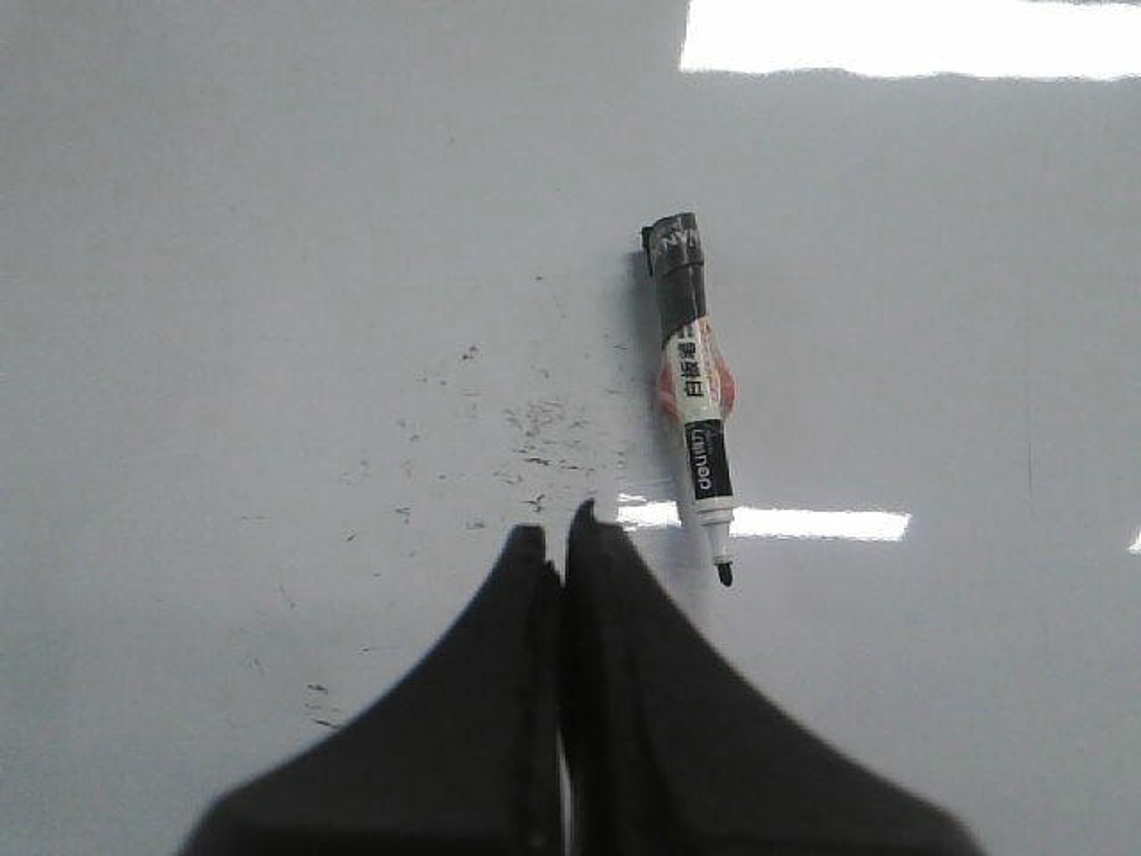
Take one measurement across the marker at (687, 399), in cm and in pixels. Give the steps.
Physical size ≈ 2.7 cm
Edges: (660, 403), (733, 395)
Size in pixels = √((733 − 660)² + (403 − 395)²) = 73 px
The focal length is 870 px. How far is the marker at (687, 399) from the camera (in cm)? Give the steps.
Depth = focal length × physical size / size in pixels = 870 × 2.7 / 73 = 32.2 cm
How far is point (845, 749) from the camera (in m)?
0.319
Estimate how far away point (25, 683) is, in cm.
31.7
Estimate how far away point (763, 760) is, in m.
0.067
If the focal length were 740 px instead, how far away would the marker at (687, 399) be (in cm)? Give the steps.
Depth = focal length × physical size / size in pixels = 740 × 2.7 / 73 = 27.4 cm
